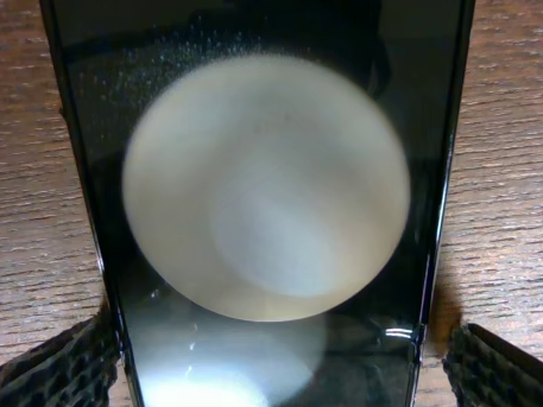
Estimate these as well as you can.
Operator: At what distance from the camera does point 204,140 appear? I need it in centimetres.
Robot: 7 centimetres
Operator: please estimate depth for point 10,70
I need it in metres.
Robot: 0.08 metres
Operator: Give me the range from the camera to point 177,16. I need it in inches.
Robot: 3 inches
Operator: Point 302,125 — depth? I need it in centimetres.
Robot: 7 centimetres
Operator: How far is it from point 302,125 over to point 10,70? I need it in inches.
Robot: 2 inches
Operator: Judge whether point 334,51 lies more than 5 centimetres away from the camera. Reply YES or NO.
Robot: YES
